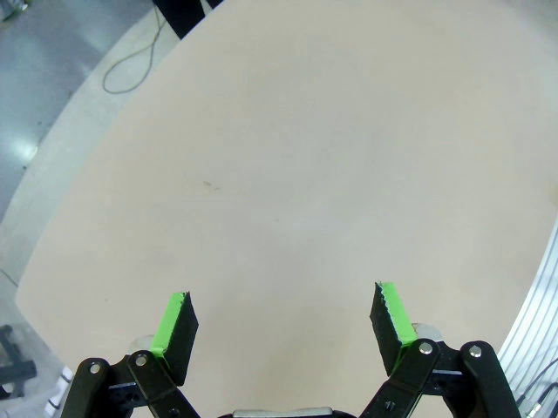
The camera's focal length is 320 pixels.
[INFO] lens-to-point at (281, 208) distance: 35.9 cm.
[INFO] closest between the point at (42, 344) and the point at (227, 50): The point at (227, 50).
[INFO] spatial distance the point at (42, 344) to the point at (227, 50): 171.4 cm.
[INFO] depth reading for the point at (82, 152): 139.0 cm.
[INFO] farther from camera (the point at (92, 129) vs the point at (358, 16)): The point at (92, 129).
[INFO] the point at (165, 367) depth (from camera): 9.1 cm.
